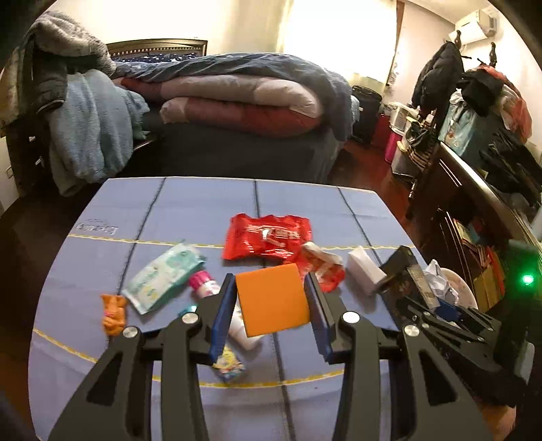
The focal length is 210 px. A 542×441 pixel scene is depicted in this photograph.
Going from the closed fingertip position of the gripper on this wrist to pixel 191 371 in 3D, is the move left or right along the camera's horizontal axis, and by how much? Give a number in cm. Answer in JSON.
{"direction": "left", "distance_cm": 2.5}

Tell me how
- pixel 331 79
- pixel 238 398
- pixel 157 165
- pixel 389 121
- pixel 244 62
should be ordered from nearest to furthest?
pixel 238 398, pixel 331 79, pixel 244 62, pixel 157 165, pixel 389 121

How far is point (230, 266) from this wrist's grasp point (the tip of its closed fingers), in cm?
10.7

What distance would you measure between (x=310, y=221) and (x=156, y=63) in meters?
0.92

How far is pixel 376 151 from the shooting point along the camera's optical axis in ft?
7.57

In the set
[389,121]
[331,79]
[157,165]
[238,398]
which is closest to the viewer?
[238,398]

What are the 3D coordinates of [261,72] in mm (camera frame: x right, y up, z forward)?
(-28, 412, 450)

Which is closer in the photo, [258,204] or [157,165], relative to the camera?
[258,204]

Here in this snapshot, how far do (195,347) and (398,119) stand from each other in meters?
2.52

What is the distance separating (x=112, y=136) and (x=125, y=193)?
1.029ft

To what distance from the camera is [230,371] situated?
0.445 ft

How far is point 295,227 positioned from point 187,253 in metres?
0.14

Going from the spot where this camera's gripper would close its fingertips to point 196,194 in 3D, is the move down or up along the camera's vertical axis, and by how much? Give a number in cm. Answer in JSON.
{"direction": "up", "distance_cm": 8.3}

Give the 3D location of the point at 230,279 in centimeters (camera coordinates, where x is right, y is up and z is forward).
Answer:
(-2.1, -2.8, 10.4)

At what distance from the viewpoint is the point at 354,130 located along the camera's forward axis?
7.577ft

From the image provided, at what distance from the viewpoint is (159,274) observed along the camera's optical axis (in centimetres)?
18.6

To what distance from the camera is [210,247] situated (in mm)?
242

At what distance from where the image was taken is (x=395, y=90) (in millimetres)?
2023

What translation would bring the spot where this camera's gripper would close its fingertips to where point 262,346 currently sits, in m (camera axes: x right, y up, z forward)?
(-0.009, -0.075, 0.035)

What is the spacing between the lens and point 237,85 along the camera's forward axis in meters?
0.47

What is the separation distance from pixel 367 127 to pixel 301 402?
2797 mm

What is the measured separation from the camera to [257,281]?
10.4 cm

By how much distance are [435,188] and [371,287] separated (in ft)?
3.84

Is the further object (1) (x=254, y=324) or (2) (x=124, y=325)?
(2) (x=124, y=325)

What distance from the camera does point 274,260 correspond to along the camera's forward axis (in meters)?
0.24

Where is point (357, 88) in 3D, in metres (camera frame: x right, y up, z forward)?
(1.082, 1.735, 2.056)

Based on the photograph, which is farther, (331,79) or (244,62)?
(244,62)
